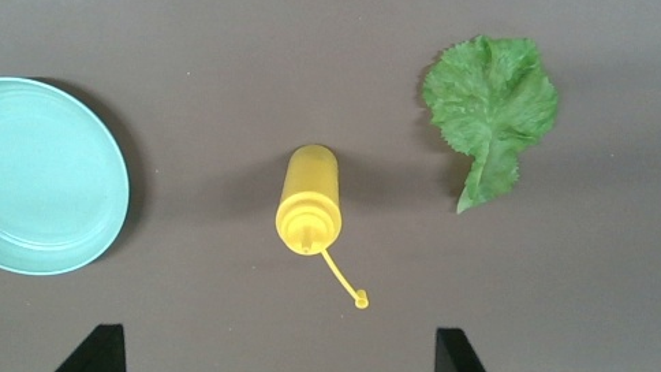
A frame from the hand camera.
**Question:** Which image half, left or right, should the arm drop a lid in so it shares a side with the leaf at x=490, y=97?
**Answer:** right

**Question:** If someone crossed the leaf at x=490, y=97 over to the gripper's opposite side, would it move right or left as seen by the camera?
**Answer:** left

